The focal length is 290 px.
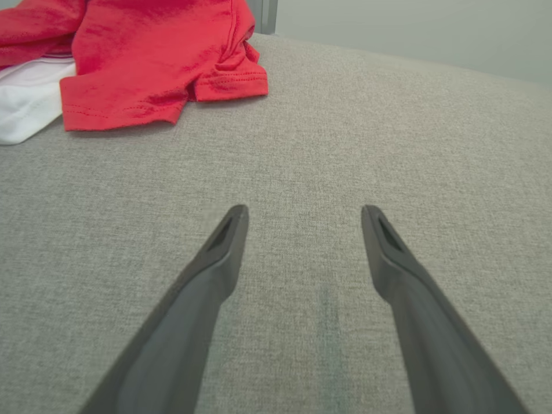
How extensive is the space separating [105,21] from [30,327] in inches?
8.34

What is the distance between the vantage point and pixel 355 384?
4.79 inches

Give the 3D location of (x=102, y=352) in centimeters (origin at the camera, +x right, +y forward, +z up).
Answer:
(-7.3, 12.4, -6.2)

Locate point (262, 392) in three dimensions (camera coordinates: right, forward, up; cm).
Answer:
(-0.5, 11.9, -7.8)

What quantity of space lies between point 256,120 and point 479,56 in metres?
0.647

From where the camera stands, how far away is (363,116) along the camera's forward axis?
220mm

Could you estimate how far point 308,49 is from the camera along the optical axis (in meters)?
0.294

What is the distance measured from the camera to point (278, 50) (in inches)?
11.22

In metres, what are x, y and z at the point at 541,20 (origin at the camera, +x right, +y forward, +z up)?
(0.541, 0.502, 0.382)

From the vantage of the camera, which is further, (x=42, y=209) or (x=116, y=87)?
(x=116, y=87)

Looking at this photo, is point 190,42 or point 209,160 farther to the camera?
point 190,42

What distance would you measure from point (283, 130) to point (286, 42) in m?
0.163

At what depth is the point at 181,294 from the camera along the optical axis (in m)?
0.069

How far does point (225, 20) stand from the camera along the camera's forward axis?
0.227m

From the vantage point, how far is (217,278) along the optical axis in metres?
0.077

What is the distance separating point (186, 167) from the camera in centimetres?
17.6

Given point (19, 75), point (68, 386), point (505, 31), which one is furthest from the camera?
point (505, 31)

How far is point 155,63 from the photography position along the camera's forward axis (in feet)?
0.685

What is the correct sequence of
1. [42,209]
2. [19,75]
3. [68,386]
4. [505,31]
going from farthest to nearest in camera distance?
[505,31] → [19,75] → [42,209] → [68,386]

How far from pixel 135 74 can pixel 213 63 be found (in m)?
0.055

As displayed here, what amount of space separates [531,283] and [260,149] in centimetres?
18.0

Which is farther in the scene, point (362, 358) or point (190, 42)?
point (190, 42)

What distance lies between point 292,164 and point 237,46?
122 mm
